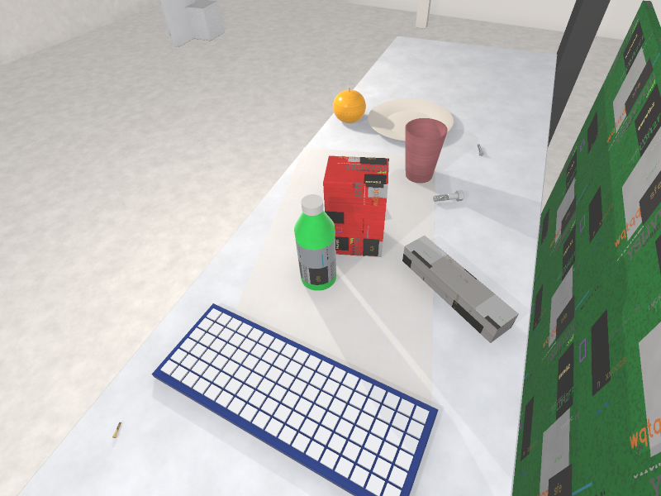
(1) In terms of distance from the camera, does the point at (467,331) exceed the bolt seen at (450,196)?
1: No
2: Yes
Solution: 1
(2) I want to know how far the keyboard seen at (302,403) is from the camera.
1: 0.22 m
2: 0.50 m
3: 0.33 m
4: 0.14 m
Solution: 2
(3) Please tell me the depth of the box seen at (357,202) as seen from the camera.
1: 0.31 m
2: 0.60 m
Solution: 2
